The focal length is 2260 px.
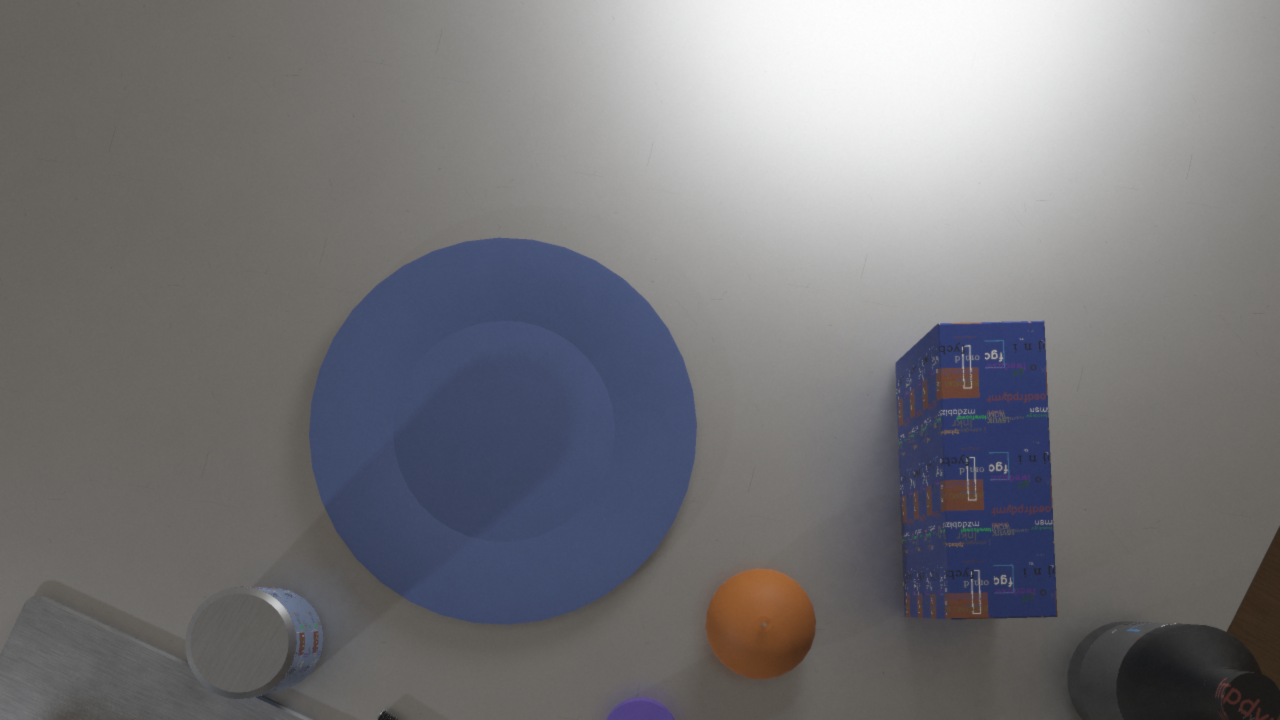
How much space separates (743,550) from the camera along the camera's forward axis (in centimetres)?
145.9

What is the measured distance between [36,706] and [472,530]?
0.298 meters

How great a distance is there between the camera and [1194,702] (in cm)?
120.9

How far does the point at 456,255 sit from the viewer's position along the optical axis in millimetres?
1464

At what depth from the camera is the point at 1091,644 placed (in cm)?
141.4

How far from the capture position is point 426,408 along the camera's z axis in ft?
4.804

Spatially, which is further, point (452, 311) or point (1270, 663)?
point (1270, 663)

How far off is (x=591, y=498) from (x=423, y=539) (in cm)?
11.1

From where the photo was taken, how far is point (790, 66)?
1.492 meters

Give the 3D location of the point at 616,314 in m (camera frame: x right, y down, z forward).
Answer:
(-0.015, -0.029, 1.462)

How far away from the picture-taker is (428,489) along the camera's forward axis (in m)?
1.459

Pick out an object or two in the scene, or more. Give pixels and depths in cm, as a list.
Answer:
- can (253,641): 133.1 cm
- plate (502,431): 146.3 cm

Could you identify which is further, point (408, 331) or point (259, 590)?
point (408, 331)

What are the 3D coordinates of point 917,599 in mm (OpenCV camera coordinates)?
(170, 147, 1384)

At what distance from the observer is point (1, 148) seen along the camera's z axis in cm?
148.7

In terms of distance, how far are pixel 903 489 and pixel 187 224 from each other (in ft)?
1.632

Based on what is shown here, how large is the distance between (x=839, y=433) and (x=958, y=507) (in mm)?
225

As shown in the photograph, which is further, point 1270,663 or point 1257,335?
point 1270,663
